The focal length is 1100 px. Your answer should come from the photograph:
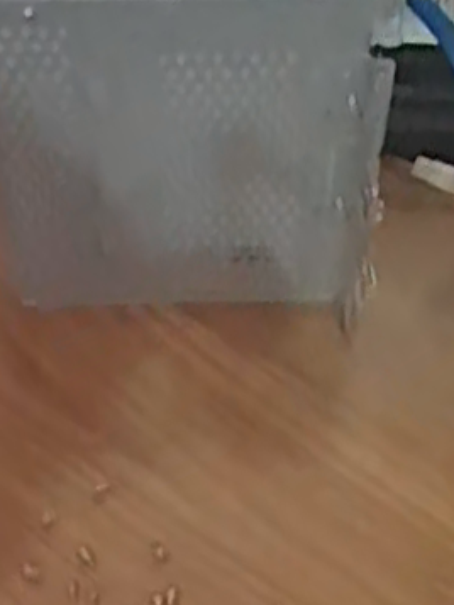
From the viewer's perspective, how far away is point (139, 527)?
422 mm

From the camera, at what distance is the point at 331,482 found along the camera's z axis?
446mm

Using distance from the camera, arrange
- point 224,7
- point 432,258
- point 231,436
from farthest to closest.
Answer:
1. point 432,258
2. point 231,436
3. point 224,7

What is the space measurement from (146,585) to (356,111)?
0.662 ft

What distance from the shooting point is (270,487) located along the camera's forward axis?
43.9cm

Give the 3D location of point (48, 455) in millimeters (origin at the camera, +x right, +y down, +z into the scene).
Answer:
(-73, 62, 442)

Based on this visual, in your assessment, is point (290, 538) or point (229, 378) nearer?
point (290, 538)

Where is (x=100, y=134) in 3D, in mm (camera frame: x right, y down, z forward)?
(-52, -68, 459)

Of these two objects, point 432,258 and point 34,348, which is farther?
point 432,258

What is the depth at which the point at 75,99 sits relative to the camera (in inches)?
17.65

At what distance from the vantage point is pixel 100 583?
1.323 ft

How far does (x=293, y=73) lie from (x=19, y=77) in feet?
0.351

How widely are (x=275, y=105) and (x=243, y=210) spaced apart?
0.168 ft

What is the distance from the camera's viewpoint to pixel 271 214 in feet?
1.594

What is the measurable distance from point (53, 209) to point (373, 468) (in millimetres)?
177

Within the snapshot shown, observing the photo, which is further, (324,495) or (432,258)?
(432,258)

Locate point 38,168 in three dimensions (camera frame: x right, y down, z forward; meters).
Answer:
(-0.080, -0.056, 0.473)

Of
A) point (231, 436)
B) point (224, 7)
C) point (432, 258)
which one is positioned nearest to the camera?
point (224, 7)

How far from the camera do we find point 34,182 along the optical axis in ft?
1.576

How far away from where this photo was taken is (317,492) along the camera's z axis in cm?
44.0

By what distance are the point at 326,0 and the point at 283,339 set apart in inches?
5.88

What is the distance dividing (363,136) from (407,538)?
0.161m

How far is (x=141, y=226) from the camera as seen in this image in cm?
48.8
